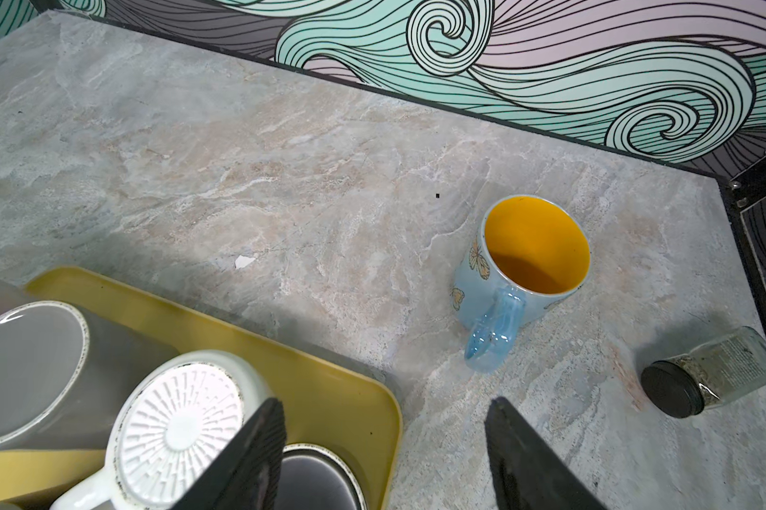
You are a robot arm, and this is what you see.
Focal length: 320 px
[request] Suppose you list the objects from nearest to farthest relative to the camera. Is the blue mug at (528,239) listed later than the white mug at (192,404)?
[reply] Yes
[request] If the true camera distance of the white mug at (192,404) were mistakenly recorded as the distance of the blue mug at (528,239), would the recorded value for the blue mug at (528,239) be too low or too high?
[reply] Too low
[request] Which direction, right or left, would the jar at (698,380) need to go to end up on the other side of the blue mug at (528,239) as seen by the camera?
[reply] Left
[request] Suppose the jar stays put and the blue mug at (528,239) is blown toward it. Would the blue mug at (528,239) drift to the right in the photo?
[reply] Yes
[request] After turning this image 90 degrees to the left, is the white mug at (192,404) in the bottom or top half?
[reply] Bottom
